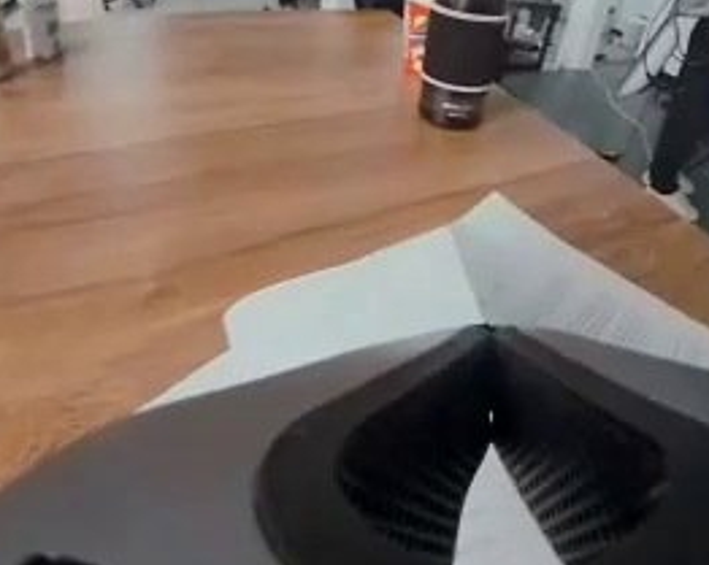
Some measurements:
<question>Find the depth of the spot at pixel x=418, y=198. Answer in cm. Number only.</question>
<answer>36.7</answer>
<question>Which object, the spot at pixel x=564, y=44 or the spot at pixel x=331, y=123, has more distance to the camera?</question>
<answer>spot at pixel x=564, y=44</answer>
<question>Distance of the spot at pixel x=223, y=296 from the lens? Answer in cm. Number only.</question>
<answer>29.7</answer>
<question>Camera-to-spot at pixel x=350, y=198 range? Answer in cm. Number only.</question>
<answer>36.7</answer>
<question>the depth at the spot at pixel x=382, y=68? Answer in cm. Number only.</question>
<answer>57.4</answer>
